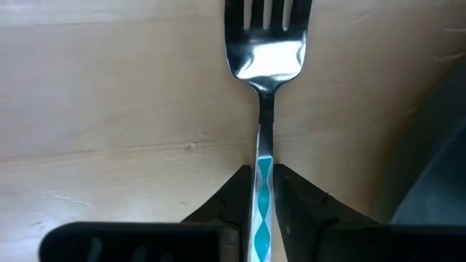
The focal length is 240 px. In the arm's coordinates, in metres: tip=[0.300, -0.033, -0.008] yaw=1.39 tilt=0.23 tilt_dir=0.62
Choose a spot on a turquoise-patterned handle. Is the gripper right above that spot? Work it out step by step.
Turquoise-patterned handle: at (263, 178)
Going straight down, the gripper lands at: (256, 174)
Gap right in the picture ≈ 0.002 m
Gap up in the picture ≈ -0.002 m
Picture right, in the arm's axes = (cos(yaw), sin(yaw)) = (cos(1.39), sin(1.39)) = (0.180, 0.984)
Picture up, in the arm's axes = (-sin(yaw), cos(yaw)) = (-0.984, 0.180)
Move = gap right · picture right + gap up · picture up = 0.002 · (0.180, 0.984) + (-0.002) · (-0.984, 0.180) = (0.002, 0.002) m
New position = tip + move = (0.300, -0.033) + (0.002, 0.002) = (0.302, -0.031) m
Length of the move = √(0.002² + 0.002²) = 0.003 m
Lined up (within 0.02 m)? 0.003 < 0.02, so yes
